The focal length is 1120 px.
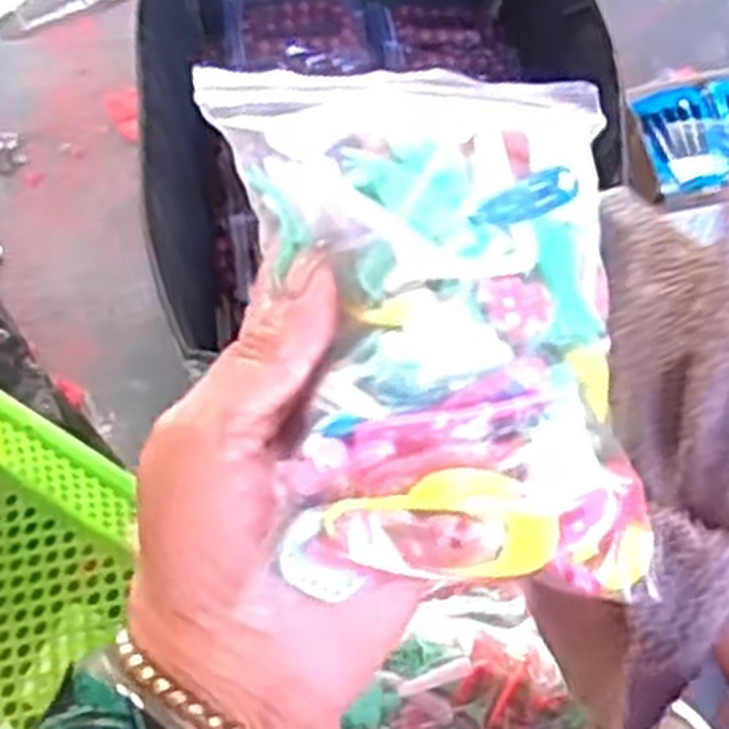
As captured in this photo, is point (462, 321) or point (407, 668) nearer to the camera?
point (462, 321)

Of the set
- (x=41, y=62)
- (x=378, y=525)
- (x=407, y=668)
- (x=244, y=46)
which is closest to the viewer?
(x=378, y=525)

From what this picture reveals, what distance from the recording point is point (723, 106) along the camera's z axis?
0.884 meters

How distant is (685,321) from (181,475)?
15.1cm

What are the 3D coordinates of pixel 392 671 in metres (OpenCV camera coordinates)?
(0.013, 0.140, 0.507)

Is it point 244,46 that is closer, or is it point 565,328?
point 565,328

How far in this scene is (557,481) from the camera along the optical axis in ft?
0.880

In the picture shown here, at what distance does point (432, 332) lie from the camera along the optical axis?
26.5cm

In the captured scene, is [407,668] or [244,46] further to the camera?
[244,46]

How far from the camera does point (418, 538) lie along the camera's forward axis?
10.29 inches

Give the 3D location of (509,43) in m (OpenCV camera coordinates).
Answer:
(0.129, -0.281, 0.986)

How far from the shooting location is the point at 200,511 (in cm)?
26.9

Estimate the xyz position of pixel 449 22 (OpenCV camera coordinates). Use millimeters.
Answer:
(76, -298, 986)

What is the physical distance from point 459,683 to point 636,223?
251 mm

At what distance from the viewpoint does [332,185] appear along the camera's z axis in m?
0.289

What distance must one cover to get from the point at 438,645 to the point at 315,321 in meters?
0.274

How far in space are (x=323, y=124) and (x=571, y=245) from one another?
0.074m

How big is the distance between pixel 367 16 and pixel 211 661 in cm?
80.7

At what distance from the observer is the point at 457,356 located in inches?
10.48

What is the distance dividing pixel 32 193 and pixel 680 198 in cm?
55.7

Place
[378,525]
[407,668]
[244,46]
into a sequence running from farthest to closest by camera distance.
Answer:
[244,46] > [407,668] > [378,525]

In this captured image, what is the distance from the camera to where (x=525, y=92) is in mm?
332

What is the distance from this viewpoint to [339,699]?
291 mm
